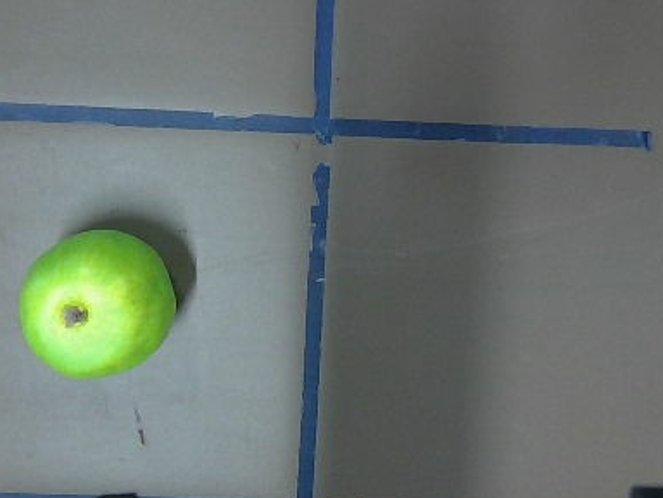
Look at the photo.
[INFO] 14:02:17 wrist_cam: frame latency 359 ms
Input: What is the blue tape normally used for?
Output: It is normally used for masking edges or marking out areas on a surface.
Input: does the surface at (23, 434) sit further than 20 centimeters away from the lens
Return a boolean.
Output: True
Input: Which has the larger distance to the camera, the green apple at pixel (97, 303) or the surface at (332, 242)?
Output: surface at (332, 242)
Input: Checking: how far is the surface at (94, 19) from my camera right now, in cm? Number only.
Output: 44.3
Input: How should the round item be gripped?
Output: Gently, around its sides
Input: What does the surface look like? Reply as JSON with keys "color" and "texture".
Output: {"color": "grey", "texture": "mostly smooth"}
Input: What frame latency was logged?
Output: 359 ms
